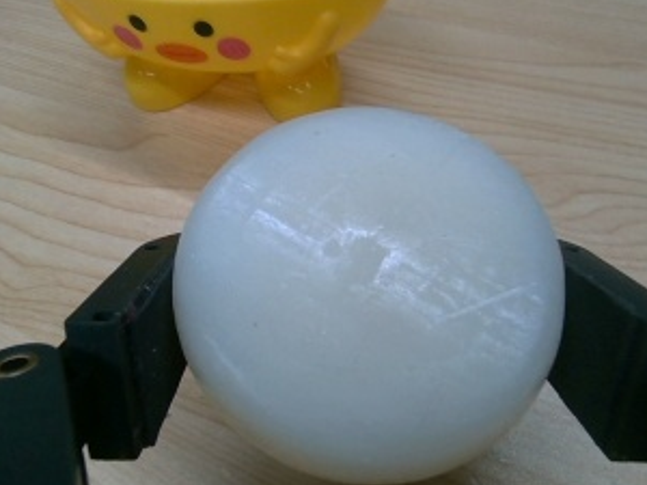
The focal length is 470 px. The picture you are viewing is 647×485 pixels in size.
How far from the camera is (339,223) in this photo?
0.072m

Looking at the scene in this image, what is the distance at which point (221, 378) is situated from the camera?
0.232 feet

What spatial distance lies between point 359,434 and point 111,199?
0.445 ft

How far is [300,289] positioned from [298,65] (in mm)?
99

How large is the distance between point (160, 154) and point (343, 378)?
0.448 feet

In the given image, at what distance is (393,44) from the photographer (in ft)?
0.654

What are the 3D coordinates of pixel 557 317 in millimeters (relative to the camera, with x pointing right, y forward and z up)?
(36, 73, -12)

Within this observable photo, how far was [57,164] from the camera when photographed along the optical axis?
17.6 cm

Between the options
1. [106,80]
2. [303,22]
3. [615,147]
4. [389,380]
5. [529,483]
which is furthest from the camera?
[106,80]

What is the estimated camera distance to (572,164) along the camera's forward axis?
0.527ft

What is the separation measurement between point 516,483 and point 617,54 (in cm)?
16.8

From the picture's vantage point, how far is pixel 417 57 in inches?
7.64

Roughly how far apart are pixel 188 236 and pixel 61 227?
107mm

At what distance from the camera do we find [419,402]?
0.065 m

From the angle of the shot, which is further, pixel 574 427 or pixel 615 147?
pixel 615 147

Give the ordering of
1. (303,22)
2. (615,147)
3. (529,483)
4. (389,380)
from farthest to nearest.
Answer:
1. (615,147)
2. (303,22)
3. (529,483)
4. (389,380)

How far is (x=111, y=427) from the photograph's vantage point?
68 millimetres

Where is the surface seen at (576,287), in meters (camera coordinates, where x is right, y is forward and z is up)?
(0.044, 0.081, -0.008)

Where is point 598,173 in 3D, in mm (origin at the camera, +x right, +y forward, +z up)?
(92, 158, 23)

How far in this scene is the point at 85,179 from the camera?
0.171 m

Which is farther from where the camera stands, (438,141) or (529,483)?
(529,483)

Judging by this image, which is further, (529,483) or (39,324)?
(39,324)
